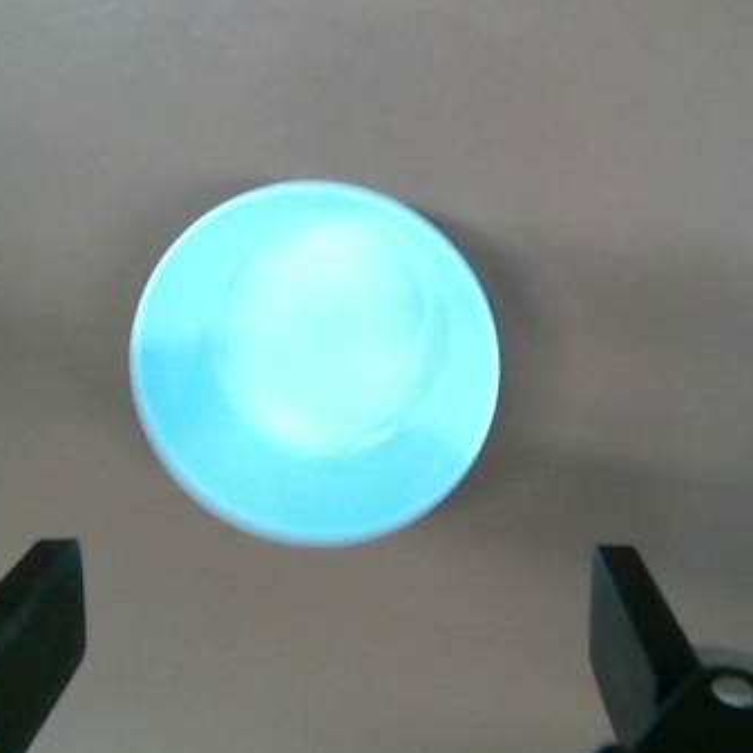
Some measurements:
the blue bowl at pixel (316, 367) left/right of gripper ... left
end effector approach distance the blue bowl (centimeters) ... 15.6
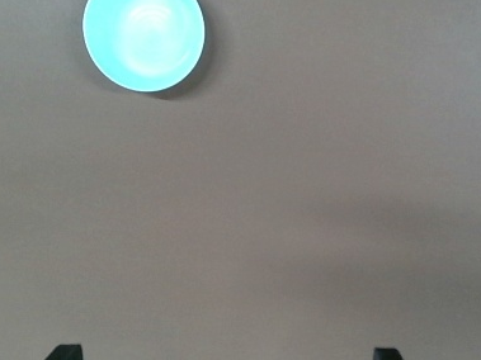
the blue bowl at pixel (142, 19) left/right of gripper ... left
end effector approach distance the blue bowl (centimeters) ... 38.2
